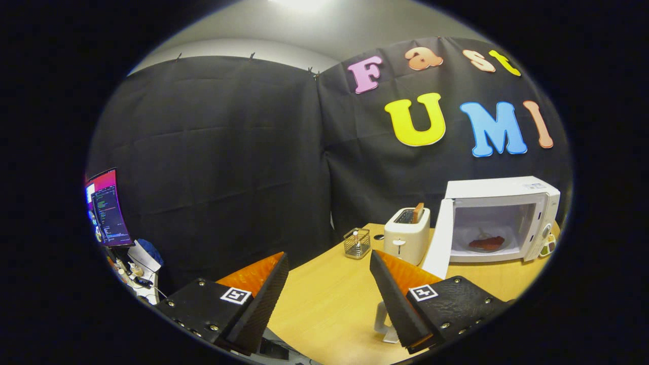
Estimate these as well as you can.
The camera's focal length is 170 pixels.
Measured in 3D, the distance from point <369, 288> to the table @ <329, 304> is 12.1 cm.
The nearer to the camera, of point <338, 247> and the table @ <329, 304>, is the table @ <329, 304>.
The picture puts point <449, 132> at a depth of 58.3 cm.
